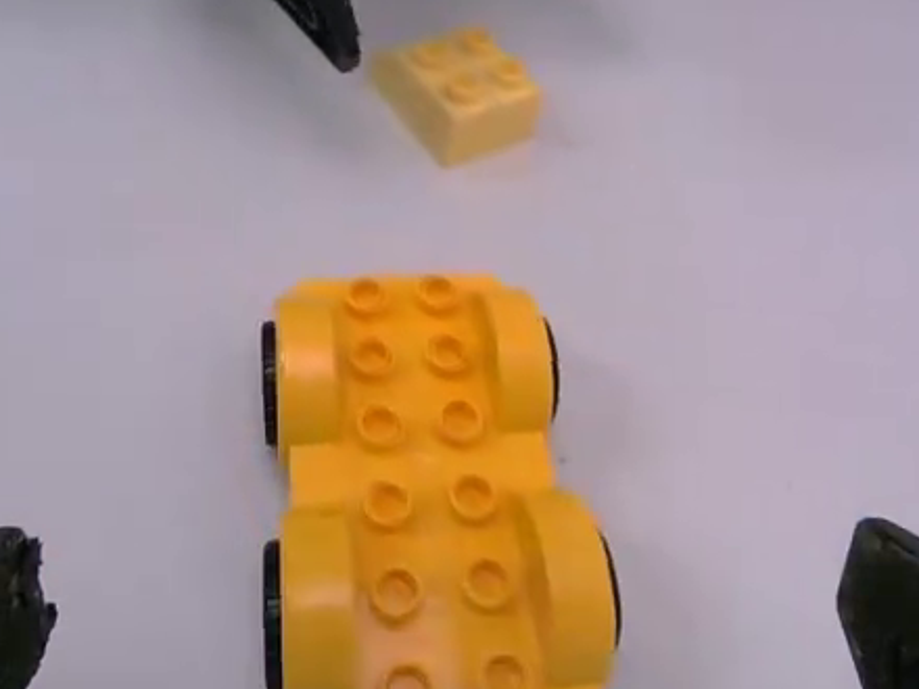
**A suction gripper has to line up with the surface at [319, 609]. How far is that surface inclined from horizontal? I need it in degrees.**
18

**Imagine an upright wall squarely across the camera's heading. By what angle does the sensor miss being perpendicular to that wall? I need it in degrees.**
35

